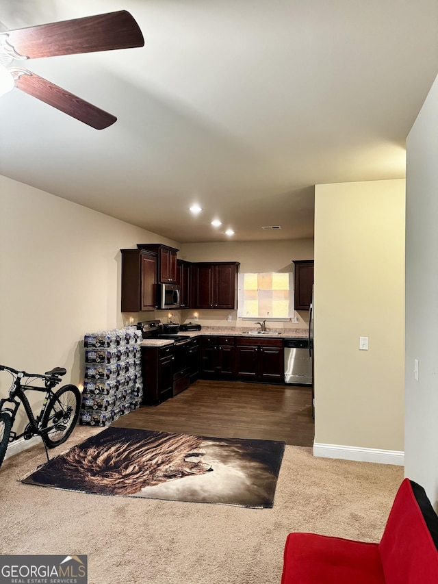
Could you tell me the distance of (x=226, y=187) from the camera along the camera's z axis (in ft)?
13.8

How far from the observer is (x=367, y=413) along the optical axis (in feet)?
12.8

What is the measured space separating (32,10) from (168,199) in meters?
3.10

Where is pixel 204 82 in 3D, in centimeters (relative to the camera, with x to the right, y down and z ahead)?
(-8, -113, 213)

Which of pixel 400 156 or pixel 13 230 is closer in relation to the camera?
pixel 400 156

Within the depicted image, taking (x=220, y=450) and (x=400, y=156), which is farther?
(x=220, y=450)

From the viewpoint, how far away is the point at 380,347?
386 cm

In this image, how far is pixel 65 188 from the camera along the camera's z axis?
4273mm

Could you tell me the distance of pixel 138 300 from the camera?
5.95 meters

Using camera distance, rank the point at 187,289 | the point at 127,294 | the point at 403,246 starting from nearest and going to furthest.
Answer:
1. the point at 403,246
2. the point at 127,294
3. the point at 187,289

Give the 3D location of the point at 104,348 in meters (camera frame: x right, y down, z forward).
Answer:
(-1.44, 0.71, 4.96)

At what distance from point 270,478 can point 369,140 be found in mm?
2879

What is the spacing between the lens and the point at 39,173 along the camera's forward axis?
3.78m

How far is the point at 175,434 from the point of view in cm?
456

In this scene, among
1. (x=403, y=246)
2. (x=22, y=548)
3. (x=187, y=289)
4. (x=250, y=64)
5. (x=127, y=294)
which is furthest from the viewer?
(x=187, y=289)

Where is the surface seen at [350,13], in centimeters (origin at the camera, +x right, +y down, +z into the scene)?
(53, -113, 160)

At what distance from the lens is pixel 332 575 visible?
1.59 metres

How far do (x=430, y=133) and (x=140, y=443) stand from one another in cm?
385

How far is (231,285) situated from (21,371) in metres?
4.73

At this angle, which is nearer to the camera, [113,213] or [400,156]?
[400,156]

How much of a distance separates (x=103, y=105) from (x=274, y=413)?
441cm

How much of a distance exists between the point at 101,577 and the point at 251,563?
859 mm

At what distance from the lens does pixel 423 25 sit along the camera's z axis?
1.67 metres
